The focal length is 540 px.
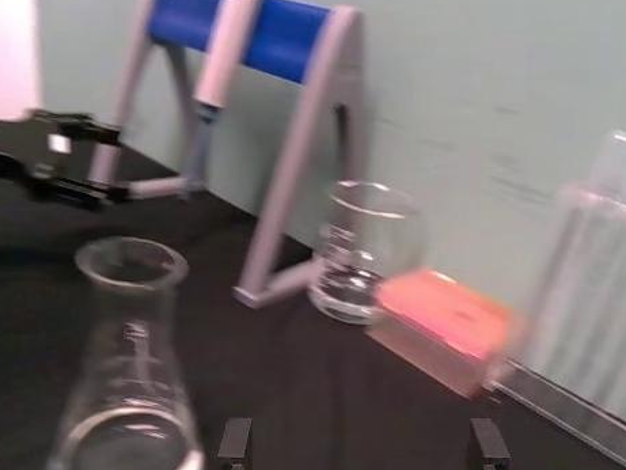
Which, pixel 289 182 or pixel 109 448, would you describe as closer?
pixel 109 448

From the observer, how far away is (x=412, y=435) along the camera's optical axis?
38.1cm

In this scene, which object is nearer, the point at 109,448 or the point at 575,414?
the point at 109,448

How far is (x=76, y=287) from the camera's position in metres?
0.48

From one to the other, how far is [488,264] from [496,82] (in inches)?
6.56

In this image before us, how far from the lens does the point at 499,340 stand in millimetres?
434

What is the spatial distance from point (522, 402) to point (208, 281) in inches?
12.31

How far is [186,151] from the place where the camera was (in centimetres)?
78.3

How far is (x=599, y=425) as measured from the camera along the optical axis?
42.5cm

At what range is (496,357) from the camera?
43.6 cm

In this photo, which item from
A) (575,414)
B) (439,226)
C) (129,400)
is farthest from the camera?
(439,226)

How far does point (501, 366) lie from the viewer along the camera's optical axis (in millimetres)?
456

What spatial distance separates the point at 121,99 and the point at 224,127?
0.14m

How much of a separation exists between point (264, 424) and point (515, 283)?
269 mm

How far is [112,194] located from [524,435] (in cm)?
37.8

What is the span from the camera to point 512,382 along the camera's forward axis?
1.510 feet

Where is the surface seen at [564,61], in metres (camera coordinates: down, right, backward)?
(-0.140, 0.203, -0.429)

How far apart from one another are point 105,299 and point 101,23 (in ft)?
2.62

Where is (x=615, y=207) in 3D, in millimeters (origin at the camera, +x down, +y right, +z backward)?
(-21, 229, -394)

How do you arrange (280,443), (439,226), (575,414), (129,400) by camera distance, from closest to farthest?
(129,400)
(280,443)
(575,414)
(439,226)

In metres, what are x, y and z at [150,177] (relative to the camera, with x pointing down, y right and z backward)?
(-0.083, -0.236, -0.794)

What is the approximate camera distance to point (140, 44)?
0.63m

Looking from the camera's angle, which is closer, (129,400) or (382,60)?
(129,400)
